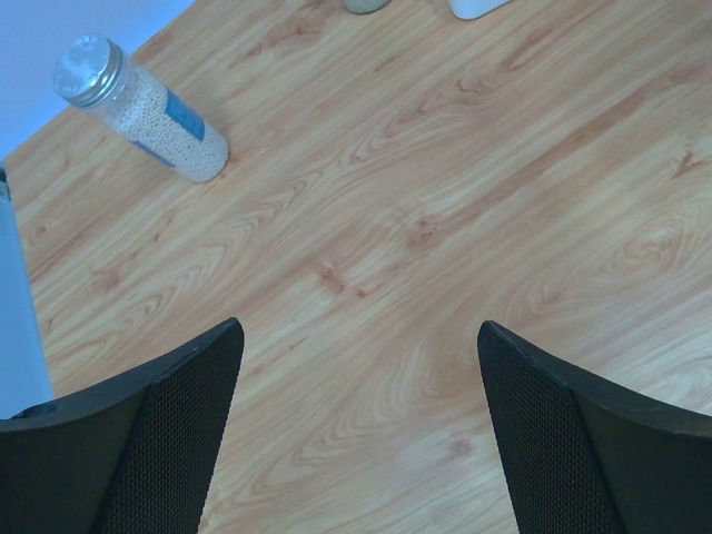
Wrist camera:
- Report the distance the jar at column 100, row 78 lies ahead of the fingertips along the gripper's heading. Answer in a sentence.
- Moving straight along its axis, the tool tip reaches the level of the jar at column 100, row 78 after 23.5 centimeters.
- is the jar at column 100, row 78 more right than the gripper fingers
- nope
